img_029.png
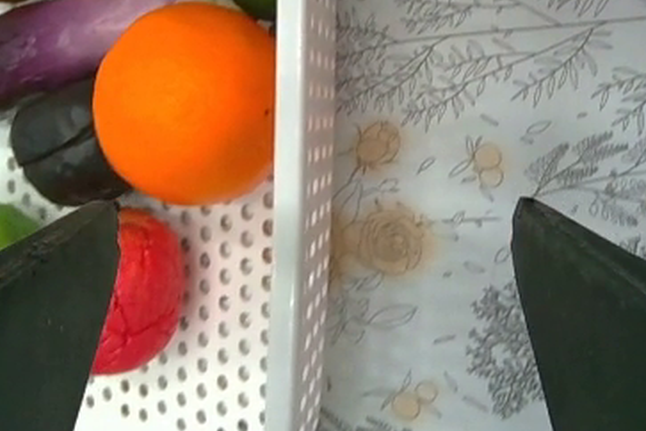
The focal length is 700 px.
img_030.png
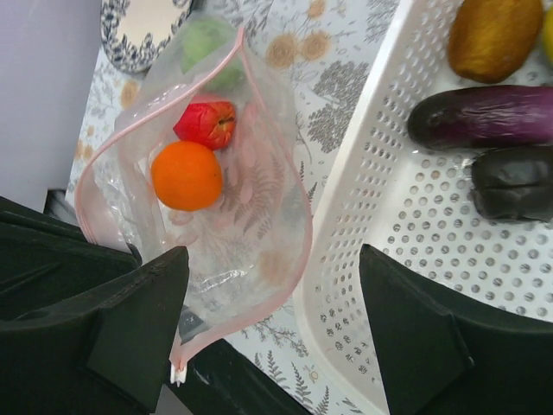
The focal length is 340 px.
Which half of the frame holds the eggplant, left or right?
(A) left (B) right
(B)

